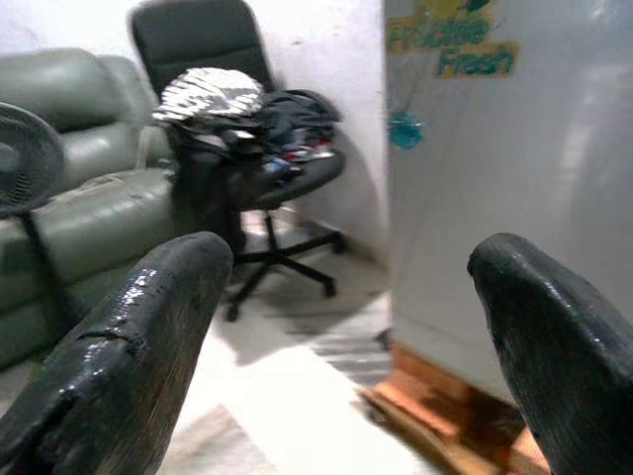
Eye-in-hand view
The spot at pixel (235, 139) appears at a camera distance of 112.1 cm.
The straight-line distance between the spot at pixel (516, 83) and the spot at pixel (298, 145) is 83.3 cm.
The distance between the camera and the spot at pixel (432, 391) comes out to 94.7 cm.
